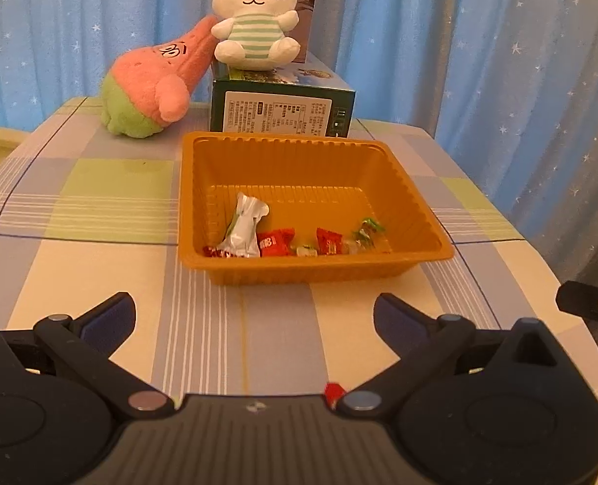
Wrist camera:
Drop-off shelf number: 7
Check: the green box at (282, 108) nearer than 63 cm to camera? Reply YES or NO.

YES

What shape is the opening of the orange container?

The opening of the orange container is roughly rectangular with rounded corners.

what depth is the spot at (255, 15) at
(Unit: centimetres)

About 42.6 cm

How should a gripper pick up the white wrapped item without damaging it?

Grip it gently and lift it slowly so the wrapper does not tear or get crushed.

Quick one: depth of the pink-green plush at (150, 93) in centimetres?

About 47.2 cm

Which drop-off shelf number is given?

The drop-off shelf number is 7.

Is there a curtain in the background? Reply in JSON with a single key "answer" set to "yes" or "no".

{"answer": "yes"}

